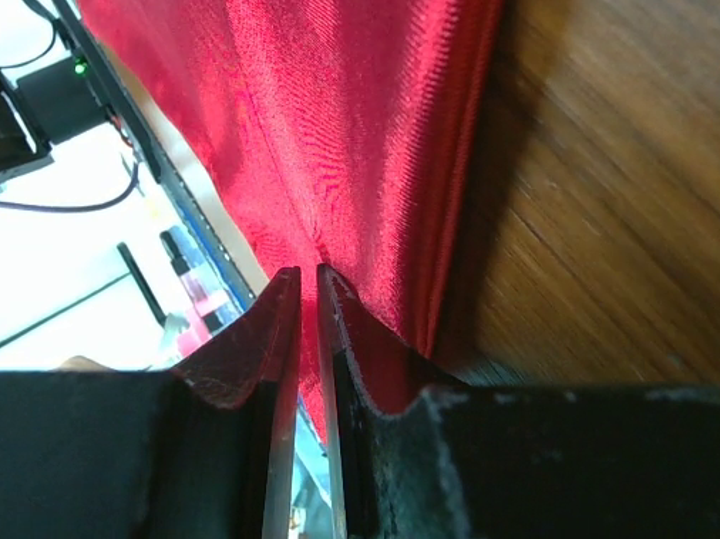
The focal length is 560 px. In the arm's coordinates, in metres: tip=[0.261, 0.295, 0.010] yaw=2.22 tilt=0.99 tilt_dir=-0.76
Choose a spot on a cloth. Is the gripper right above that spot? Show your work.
Cloth: pixel (300, 6)
Where the gripper would land: (318, 269)
Offset right in the picture ~ -0.008 m
Offset up in the picture ~ 0.079 m
Picture right, in the arm's axes = (cos(yaw), sin(yaw)) = (cos(2.22), sin(2.22)) = (-0.605, 0.797)
Picture up, in the arm's axes = (-sin(yaw), cos(yaw)) = (-0.797, -0.605)
Move = offset right * picture right + offset up * picture up = -0.008 * (-0.605, 0.797) + 0.079 * (-0.797, -0.605) = (-0.058, -0.054) m
New position = tip + move = (0.261, 0.295) + (-0.058, -0.054) = (0.203, 0.241) m
Length of the move = sqrt((-0.058)**2 + (-0.054)**2) = 0.079 m
Lined up (within 0.02 m)? 0.079 >= 0.02, so no
